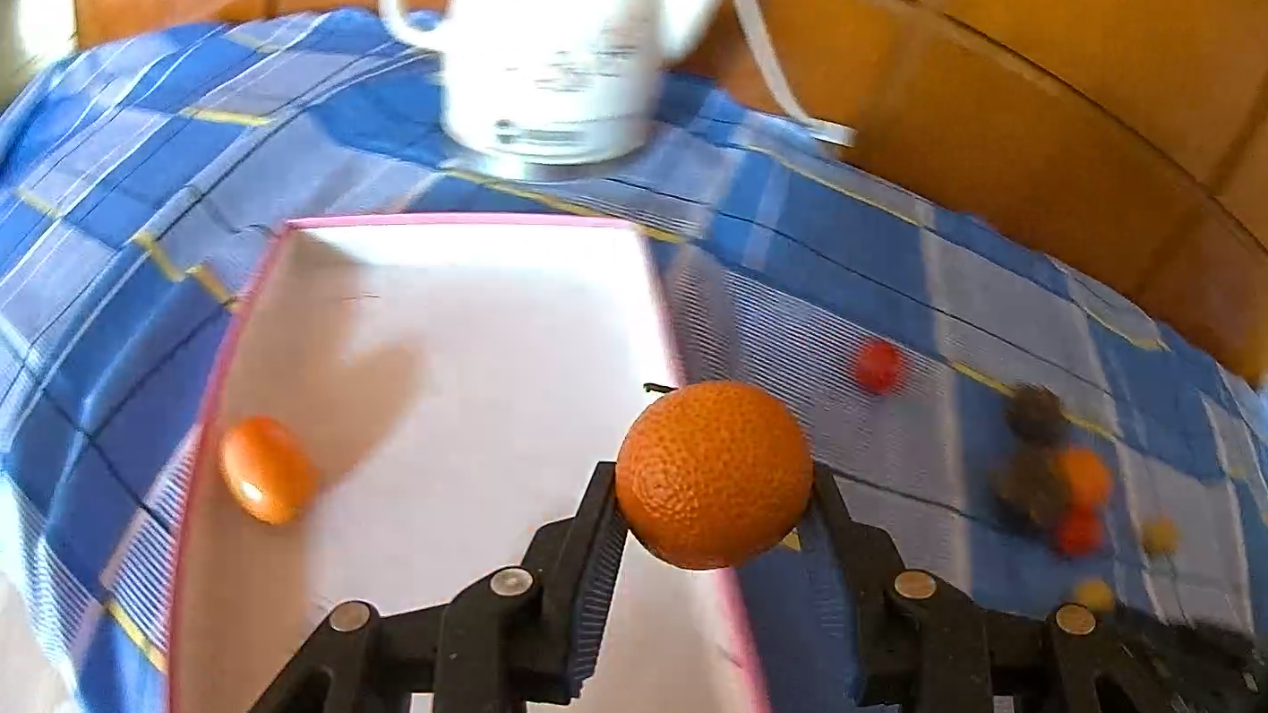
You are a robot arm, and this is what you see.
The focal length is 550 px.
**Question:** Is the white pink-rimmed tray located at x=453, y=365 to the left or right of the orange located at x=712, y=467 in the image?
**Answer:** left

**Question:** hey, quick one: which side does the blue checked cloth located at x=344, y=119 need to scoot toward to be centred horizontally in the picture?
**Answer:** right

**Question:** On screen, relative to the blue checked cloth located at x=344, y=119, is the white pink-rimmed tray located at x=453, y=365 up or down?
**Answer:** down

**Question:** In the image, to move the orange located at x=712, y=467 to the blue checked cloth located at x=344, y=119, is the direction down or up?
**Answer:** up

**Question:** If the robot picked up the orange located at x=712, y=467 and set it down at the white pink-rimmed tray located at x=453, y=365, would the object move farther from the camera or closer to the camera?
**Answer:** farther

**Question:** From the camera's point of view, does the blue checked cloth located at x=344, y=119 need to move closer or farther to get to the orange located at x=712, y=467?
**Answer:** closer

